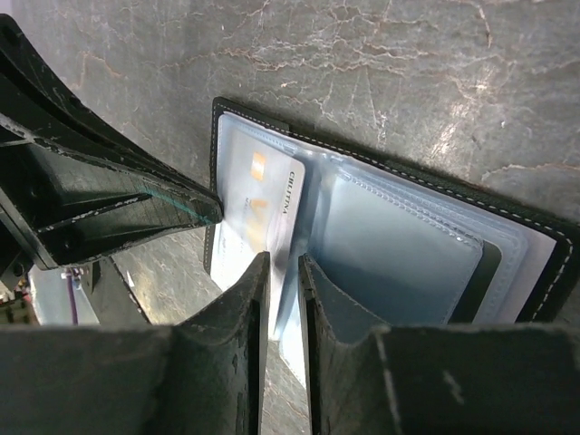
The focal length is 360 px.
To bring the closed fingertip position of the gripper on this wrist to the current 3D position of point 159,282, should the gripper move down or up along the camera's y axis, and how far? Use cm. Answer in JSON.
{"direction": "down", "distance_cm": 3.3}

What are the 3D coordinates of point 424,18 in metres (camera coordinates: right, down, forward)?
(0.040, -0.059, 0.103)

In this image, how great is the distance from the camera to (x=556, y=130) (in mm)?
86

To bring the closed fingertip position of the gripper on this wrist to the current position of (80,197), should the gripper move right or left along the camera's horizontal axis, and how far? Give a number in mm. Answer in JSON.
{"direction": "left", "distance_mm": 92}

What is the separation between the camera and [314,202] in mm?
138

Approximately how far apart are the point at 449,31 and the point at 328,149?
52 millimetres

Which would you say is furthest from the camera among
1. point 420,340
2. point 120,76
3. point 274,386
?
point 120,76

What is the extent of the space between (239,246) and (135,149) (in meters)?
0.067

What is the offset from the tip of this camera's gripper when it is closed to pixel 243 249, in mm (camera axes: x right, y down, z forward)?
(-20, -2, 25)

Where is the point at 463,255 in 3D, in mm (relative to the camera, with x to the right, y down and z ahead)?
(50, 10, 101)

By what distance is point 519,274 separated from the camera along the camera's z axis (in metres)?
0.095

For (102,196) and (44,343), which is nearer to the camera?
(44,343)

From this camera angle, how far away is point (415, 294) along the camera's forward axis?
4.48 inches

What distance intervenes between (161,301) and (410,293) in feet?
0.745

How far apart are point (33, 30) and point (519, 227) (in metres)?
0.523

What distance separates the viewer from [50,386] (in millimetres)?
31

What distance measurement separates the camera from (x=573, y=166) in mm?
86

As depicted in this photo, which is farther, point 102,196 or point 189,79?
point 189,79

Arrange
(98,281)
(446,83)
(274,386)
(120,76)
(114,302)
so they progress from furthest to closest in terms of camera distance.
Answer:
(98,281) > (114,302) > (120,76) > (274,386) > (446,83)

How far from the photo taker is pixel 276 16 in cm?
14.3

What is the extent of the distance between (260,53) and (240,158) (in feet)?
0.152

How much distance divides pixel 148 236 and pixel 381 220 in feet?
0.376

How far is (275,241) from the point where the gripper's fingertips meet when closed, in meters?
0.009

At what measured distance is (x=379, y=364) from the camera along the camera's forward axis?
0.035 m

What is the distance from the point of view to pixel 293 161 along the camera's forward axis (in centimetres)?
13.7

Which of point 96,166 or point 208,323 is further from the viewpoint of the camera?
point 96,166

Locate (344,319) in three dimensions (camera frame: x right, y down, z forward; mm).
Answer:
(13, 23, 81)
